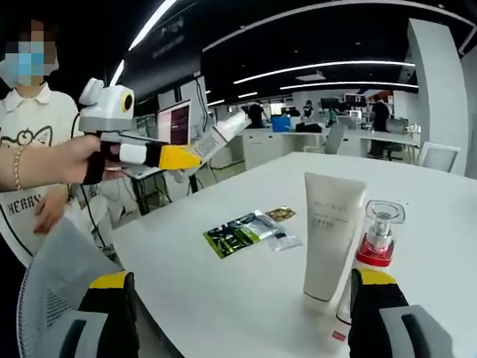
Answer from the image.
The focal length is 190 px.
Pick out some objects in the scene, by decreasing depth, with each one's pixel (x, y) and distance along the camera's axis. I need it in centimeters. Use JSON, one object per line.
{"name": "computer monitor", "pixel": [326, 103], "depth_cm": 462.2}
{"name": "computer monitor", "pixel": [353, 99], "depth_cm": 402.9}
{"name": "white mesh chair", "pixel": [334, 139], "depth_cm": 194.2}
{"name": "computer monitor", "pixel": [172, 123], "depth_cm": 79.9}
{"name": "computer monitor", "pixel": [170, 57], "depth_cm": 56.7}
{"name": "small brown packet", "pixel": [282, 213], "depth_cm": 48.5}
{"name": "green black packet", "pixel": [226, 239], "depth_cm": 40.6}
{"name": "small clear plastic packet", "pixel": [282, 240], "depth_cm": 37.9}
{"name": "white squeeze tube", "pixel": [334, 204], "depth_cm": 15.7}
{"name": "red glass perfume bottle", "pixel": [376, 249], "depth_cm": 13.1}

